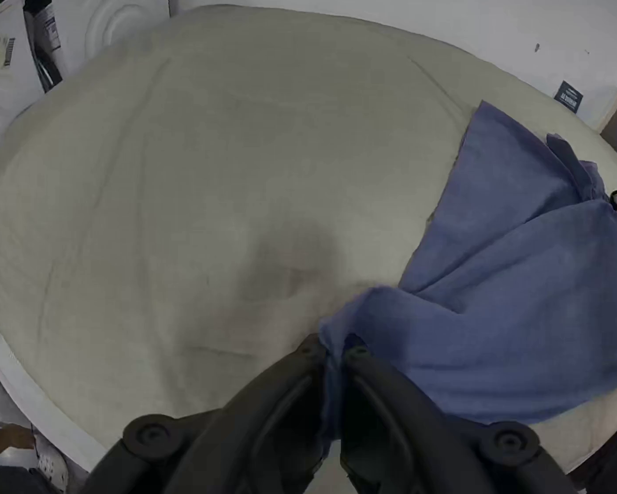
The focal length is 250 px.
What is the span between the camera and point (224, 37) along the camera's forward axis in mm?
366

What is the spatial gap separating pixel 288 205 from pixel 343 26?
670 millimetres

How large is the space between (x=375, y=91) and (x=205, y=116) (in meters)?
0.20

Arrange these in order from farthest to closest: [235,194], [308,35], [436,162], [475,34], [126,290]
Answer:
1. [475,34]
2. [308,35]
3. [436,162]
4. [235,194]
5. [126,290]

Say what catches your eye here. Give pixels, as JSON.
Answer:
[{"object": "blue shirt", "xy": [519, 295]}]

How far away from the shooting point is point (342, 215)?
0.16 m

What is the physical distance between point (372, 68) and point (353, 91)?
11.2cm

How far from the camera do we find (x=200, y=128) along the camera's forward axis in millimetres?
205

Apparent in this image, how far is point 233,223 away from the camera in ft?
0.52

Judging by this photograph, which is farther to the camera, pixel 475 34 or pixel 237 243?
pixel 475 34

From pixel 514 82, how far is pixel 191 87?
972 millimetres

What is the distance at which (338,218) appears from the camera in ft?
0.54

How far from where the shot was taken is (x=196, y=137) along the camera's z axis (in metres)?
0.20

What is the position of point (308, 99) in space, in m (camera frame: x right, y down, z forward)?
(-0.003, -0.156, 0.236)

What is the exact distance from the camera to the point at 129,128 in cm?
20.6

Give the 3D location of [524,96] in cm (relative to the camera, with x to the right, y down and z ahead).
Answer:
(61.3, -42.9, 44.2)

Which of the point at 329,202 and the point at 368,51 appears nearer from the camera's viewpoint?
the point at 329,202

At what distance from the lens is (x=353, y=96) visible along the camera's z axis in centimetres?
24.8
